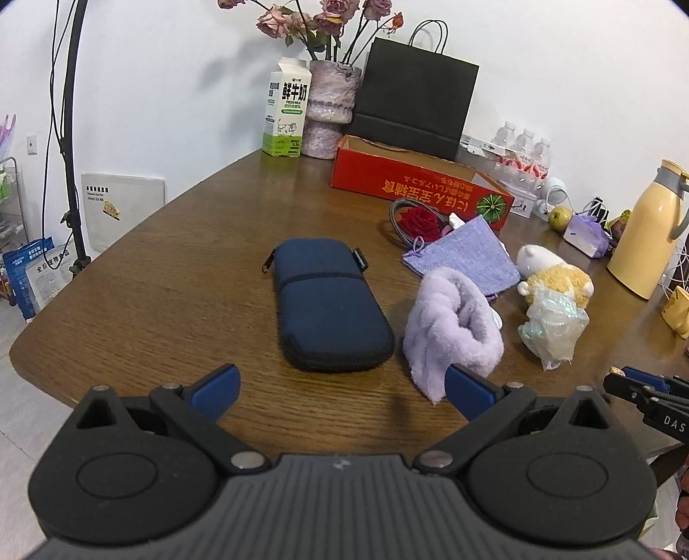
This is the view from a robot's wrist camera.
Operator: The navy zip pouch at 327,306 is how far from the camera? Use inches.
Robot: The depth is 8.4 inches.
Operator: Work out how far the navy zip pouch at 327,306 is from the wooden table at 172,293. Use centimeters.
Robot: Roughly 12.7 centimeters in a straight line.
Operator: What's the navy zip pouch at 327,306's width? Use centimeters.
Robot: I'd estimate 6.9 centimeters.
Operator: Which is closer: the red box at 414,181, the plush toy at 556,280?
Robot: The closer one is the plush toy.
